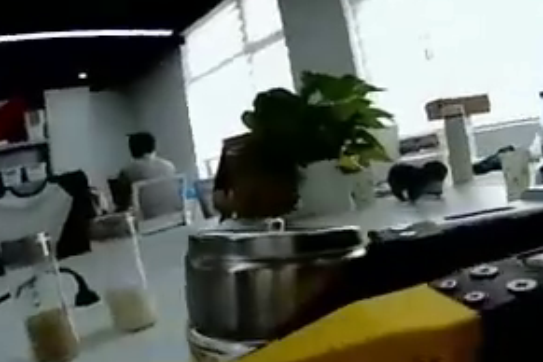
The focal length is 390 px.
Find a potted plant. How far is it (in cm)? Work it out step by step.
Pixel: (308, 139)
Edge pixels: (243, 143), (379, 143)
Span in pixels = 379 - 243 = 136 px
True span ≈ 36.7 cm
Depth = focal length * true span / span in pixels = 390 * 36.7 / 136 = 105.2 cm
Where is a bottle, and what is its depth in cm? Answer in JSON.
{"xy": [125, 290], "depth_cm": 36.3}
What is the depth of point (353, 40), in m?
2.676
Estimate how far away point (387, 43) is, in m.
2.540
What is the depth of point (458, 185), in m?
1.020
